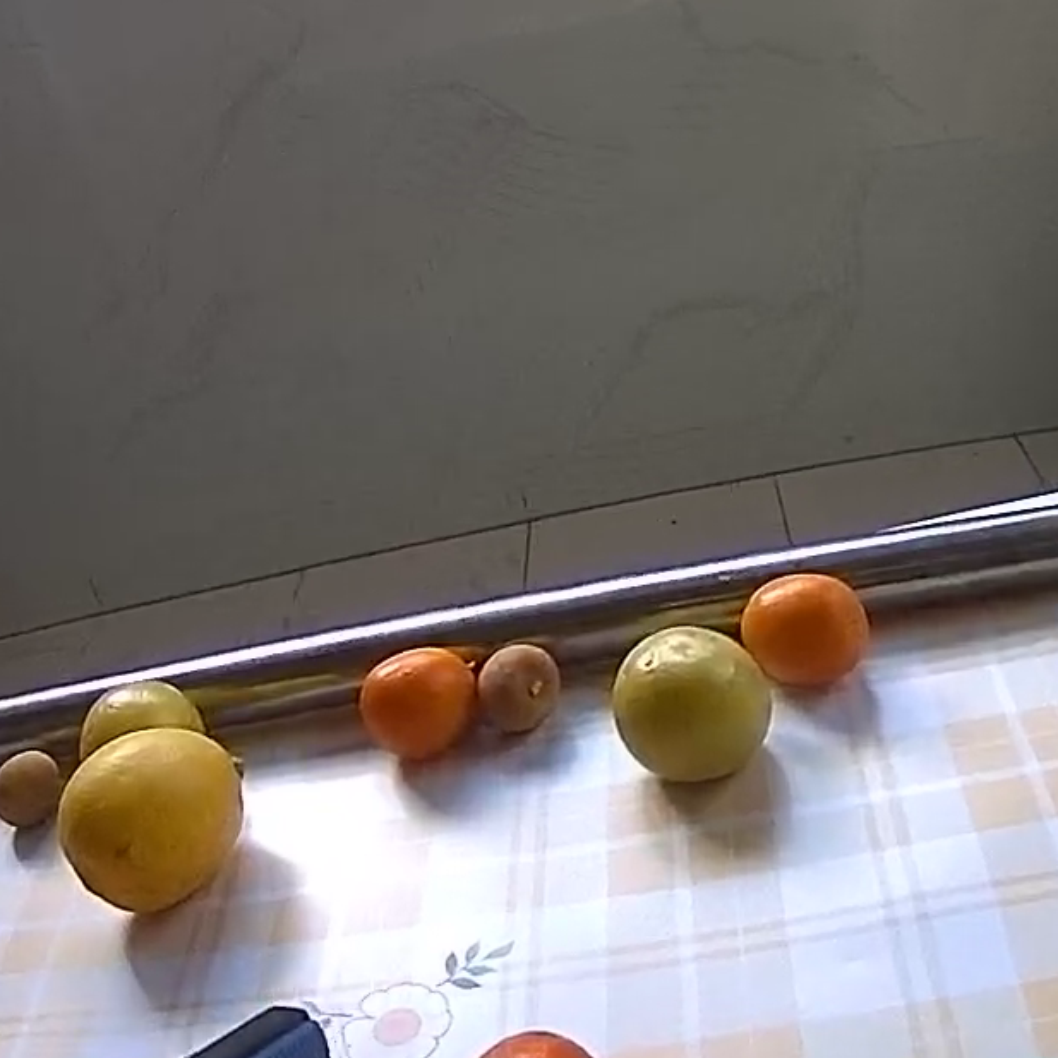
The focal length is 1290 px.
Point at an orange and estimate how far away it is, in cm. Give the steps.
Pixel: (805, 623)
Edges: (804, 573), (804, 688)
Size in pixels = 688 - 573 = 115 px
Real size ≈ 3.6 cm
Depth = focal length · real size / size in pixels = 1290 · 3.6 / 115 = 40.4 cm
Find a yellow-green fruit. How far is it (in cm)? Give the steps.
Pixel: (690, 700)
Edges: (613, 703), (770, 703)
Size in pixels = 770 - 613 = 157 px
Real size ≈ 4.7 cm
Depth = focal length · real size / size in pixels = 1290 · 4.7 / 157 = 38.6 cm
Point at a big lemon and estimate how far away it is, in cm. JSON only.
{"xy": [148, 817], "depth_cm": 36.2}
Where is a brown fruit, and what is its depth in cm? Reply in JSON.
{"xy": [518, 685], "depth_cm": 41.7}
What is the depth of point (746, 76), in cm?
122.6
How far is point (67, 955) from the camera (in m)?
0.38
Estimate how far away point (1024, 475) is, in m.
1.43
